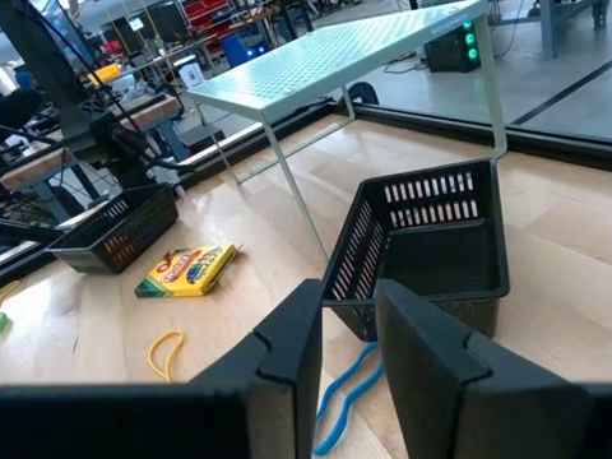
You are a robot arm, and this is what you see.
closer to viewer the point at (35, 371) vs the black basket near (431, 249) = The black basket near (431, 249)
direct distance the point at (437, 105)–the black basket near (431, 249) = 272.8 cm
the point at (189, 300)-the point at (374, 292) closer to camera = The point at (374, 292)
the point at (432, 160) distance to camera = 47.5 cm
lens-to-point at (437, 105) distance = 280.2 cm
sensor-to-point at (545, 244) distance = 30.1 cm
the point at (514, 189) distance from lens = 37.1 cm
